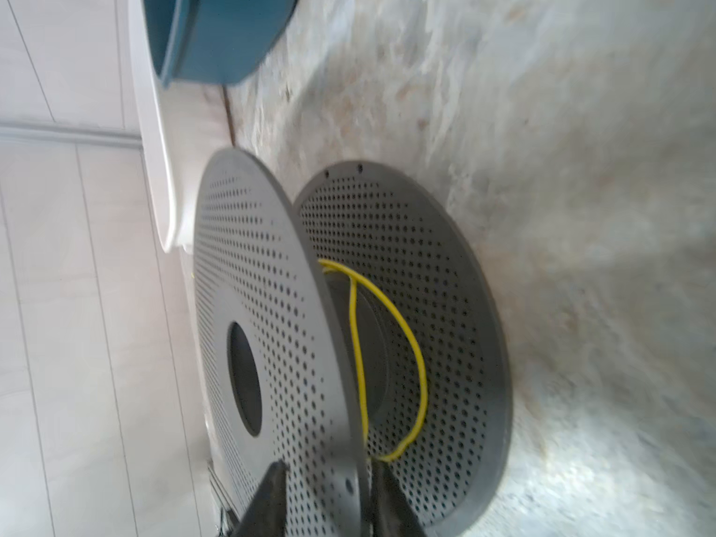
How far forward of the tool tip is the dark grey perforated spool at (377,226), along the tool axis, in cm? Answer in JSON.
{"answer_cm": 8.3}
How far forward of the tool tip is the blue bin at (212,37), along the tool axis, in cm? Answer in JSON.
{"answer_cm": 16.9}
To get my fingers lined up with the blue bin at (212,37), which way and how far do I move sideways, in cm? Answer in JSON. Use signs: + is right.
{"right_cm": -6.5}
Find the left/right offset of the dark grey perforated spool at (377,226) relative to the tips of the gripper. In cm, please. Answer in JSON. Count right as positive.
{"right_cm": 2.5}
